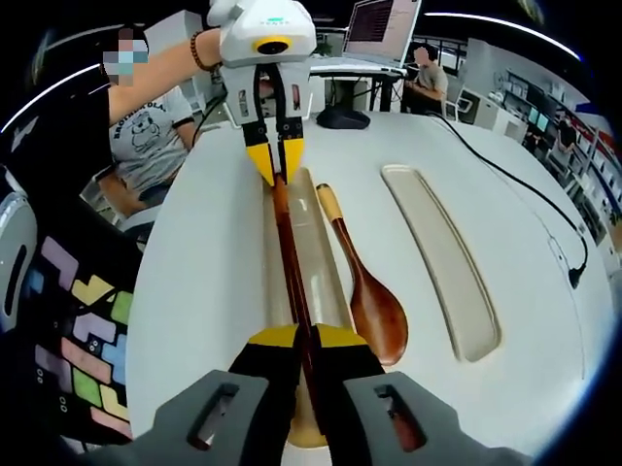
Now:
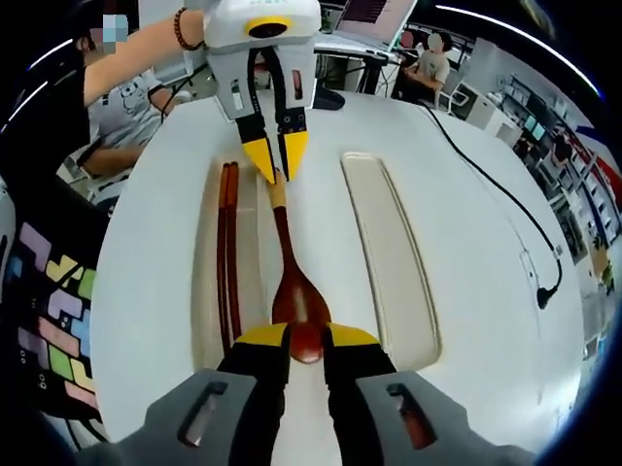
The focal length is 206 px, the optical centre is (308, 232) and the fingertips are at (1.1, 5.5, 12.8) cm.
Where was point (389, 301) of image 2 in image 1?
[450, 296]
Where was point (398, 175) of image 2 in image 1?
[434, 183]
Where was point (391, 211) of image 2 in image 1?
[436, 216]
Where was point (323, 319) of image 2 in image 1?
[397, 318]
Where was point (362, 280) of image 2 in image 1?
[425, 280]
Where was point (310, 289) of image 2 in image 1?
[381, 292]
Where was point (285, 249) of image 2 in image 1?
[352, 257]
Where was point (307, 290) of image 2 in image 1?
[381, 293]
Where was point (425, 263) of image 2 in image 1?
[475, 260]
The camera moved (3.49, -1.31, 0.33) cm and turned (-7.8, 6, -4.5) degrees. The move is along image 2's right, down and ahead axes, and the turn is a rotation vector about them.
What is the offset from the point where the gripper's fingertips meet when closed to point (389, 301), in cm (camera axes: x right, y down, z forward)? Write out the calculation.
In image 1: (450, 296)
Lens distortion: too large to triangulate
Depth by eye ≈ 15.2 cm
Right of the camera ≈ 6.6 cm
Down from the camera ≈ 5.6 cm
From the fingertips = (right, down, depth) − fingertips = (6.6, 5.6, 15.2) − (1.1, 5.5, 12.8) = (5.5, 0.1, 2.4) cm
Would the fingertips close on that exact spot? no
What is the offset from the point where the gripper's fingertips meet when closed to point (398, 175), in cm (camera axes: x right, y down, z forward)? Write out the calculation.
In image 1: (434, 183)
Lens distortion: too large to triangulate
Depth by eye ≈ 23.5 cm
Right of the camera ≈ 11.4 cm
Down from the camera ≈ -7.2 cm
From the fingertips = (right, down, depth) − fingertips = (11.4, -7.2, 23.5) − (1.1, 5.5, 12.8) = (10.3, -12.7, 10.7) cm
Would the fingertips close on that exact spot? no
